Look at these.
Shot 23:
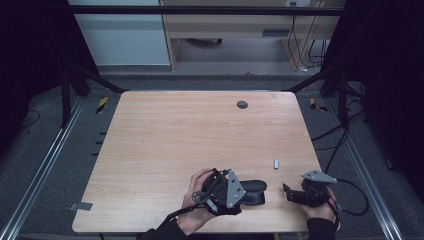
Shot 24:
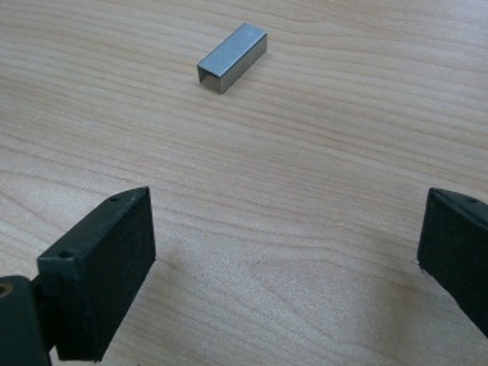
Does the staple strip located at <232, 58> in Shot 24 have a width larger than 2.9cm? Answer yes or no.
No
